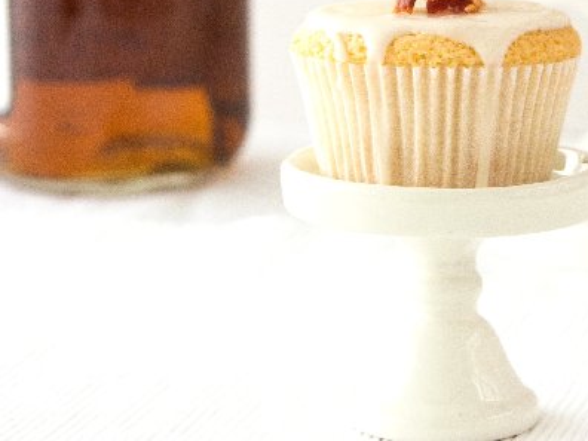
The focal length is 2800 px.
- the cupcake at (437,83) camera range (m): 0.68
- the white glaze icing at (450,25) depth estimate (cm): 68
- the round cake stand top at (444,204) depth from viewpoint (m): 0.67
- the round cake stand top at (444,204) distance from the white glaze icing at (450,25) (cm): 4
